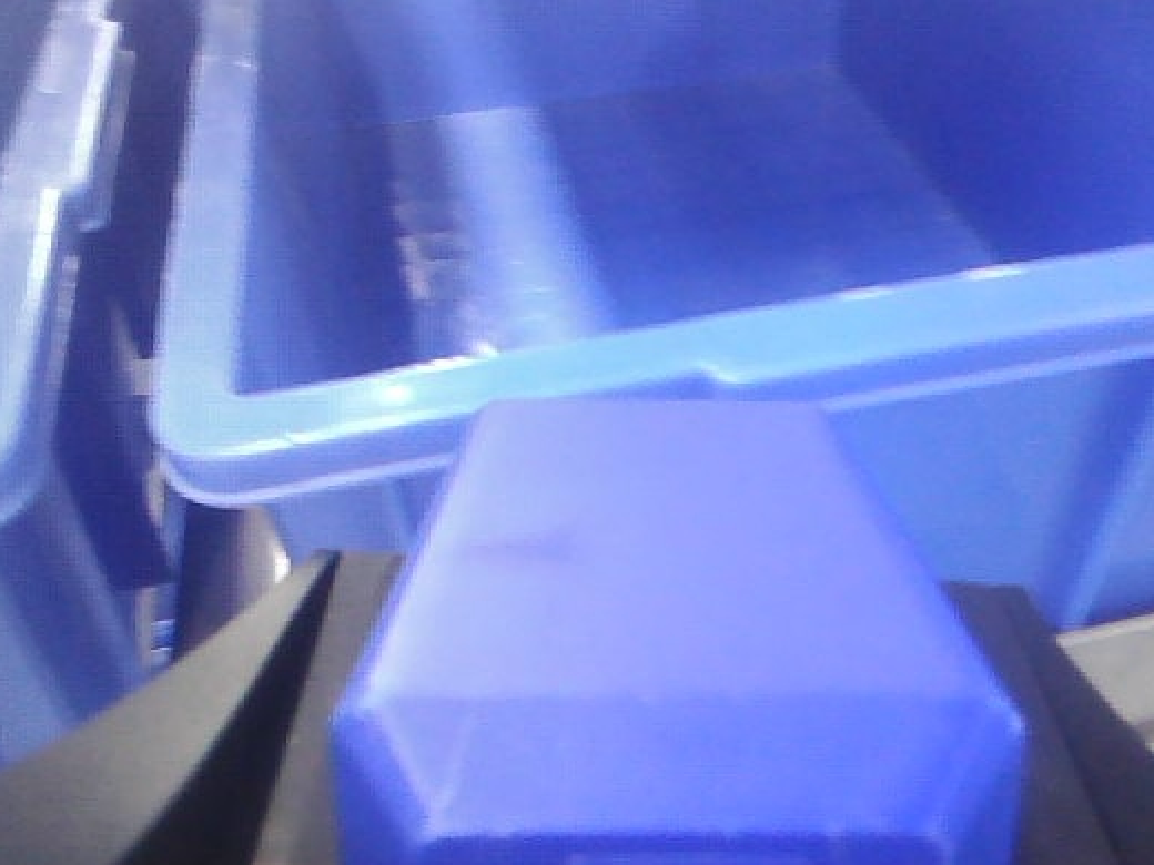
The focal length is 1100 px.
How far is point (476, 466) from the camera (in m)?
0.099
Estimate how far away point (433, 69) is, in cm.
65.5
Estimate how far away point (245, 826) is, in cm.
8.2
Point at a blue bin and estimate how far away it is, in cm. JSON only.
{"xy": [673, 708], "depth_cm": 7.1}
